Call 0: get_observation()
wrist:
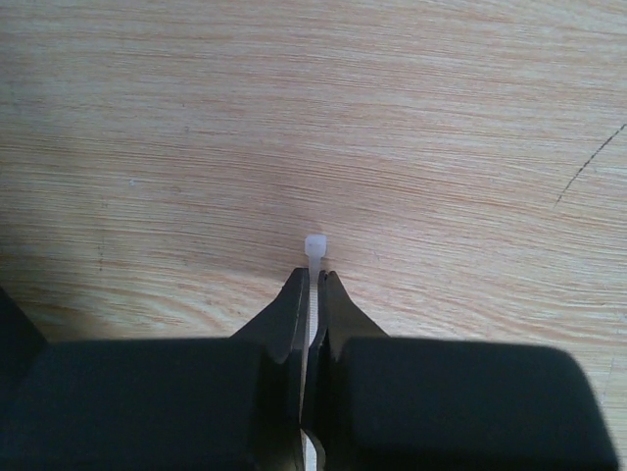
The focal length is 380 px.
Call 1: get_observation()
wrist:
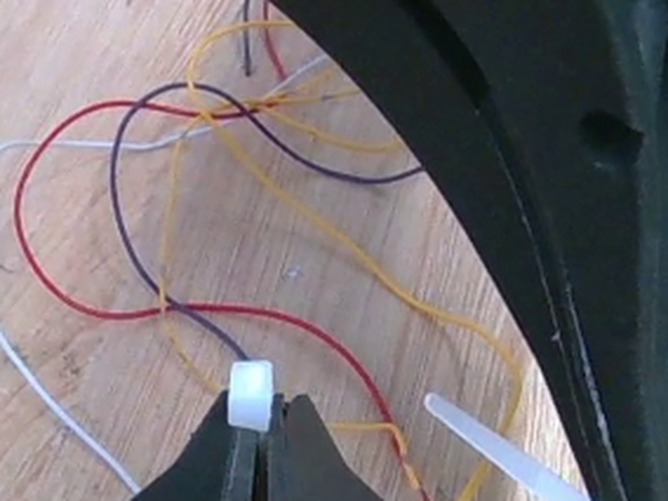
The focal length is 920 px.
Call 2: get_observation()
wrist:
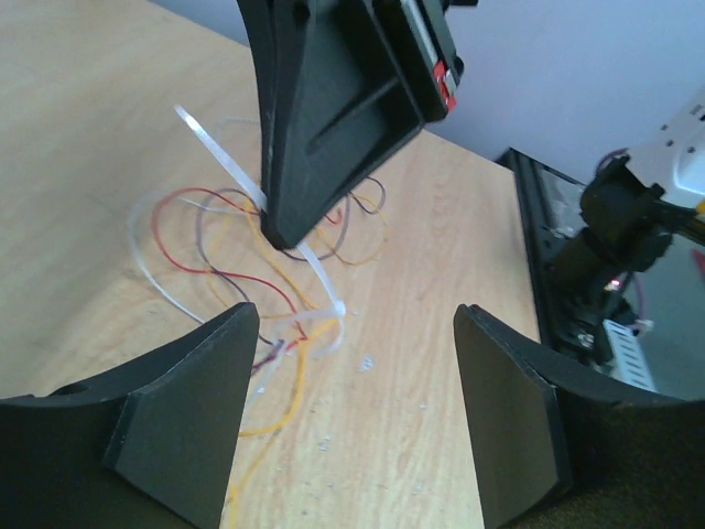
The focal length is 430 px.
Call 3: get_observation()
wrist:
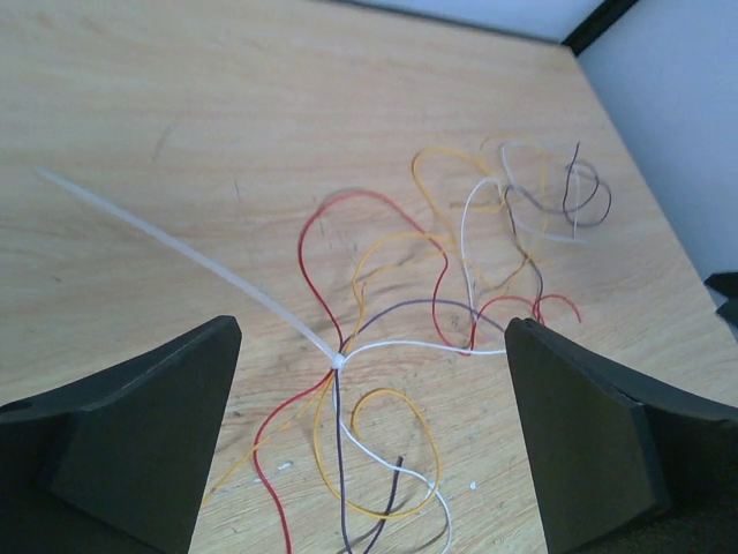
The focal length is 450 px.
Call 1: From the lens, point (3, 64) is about 39.1 cm away.
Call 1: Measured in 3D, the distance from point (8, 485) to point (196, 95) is 16.9 cm.
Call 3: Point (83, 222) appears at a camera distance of 26.6 cm.
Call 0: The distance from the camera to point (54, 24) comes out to 12.4 cm.
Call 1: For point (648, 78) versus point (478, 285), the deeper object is point (478, 285).
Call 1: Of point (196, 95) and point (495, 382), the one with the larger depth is point (196, 95).
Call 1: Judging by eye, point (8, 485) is 25.5 cm from the camera.
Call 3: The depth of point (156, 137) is 30.9 cm.
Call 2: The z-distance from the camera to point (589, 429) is 6.1 cm.
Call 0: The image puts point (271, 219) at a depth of 14.7 cm.
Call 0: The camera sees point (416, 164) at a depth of 14.5 cm.
